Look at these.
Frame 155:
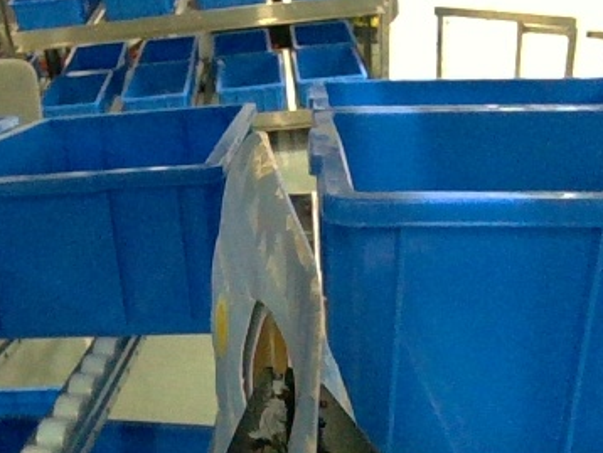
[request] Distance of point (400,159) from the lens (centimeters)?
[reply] 71.8 cm, roughly.
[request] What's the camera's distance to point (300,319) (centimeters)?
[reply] It's about 9.5 cm away.
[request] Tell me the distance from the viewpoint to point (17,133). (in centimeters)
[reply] Its depth is about 89.6 cm.
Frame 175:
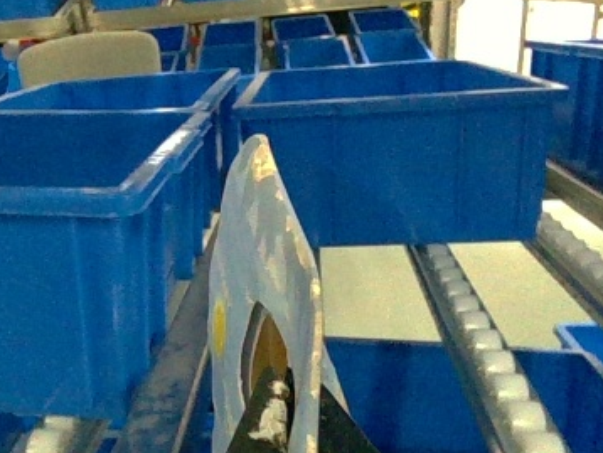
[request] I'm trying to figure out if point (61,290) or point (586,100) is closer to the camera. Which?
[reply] Point (61,290) is closer to the camera.
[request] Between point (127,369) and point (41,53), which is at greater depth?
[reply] My answer is point (41,53).
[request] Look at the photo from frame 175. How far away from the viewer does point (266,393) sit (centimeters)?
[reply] Somewhere near 8.6 cm.
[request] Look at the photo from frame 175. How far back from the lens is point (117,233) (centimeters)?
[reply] Roughly 41.5 cm from the viewpoint.
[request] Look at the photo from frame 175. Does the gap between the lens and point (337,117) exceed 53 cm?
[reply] yes
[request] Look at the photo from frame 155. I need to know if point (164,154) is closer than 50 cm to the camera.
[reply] no
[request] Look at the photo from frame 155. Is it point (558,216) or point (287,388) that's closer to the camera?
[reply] Point (287,388) is in front.
